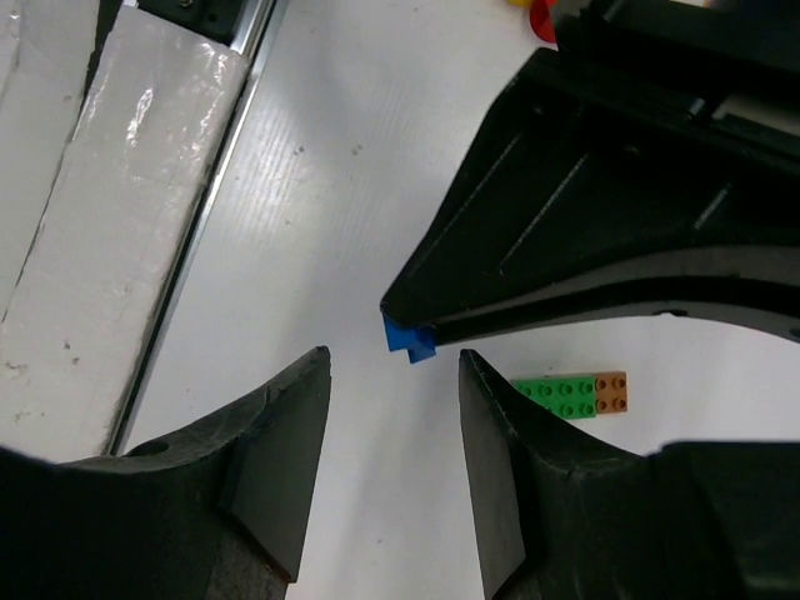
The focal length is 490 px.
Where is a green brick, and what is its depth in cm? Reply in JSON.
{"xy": [568, 396], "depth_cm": 36.8}
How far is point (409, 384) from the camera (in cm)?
36.9
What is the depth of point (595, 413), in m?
0.377
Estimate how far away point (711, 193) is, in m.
0.110
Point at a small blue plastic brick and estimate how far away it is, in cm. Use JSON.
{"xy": [415, 340], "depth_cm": 14.9}
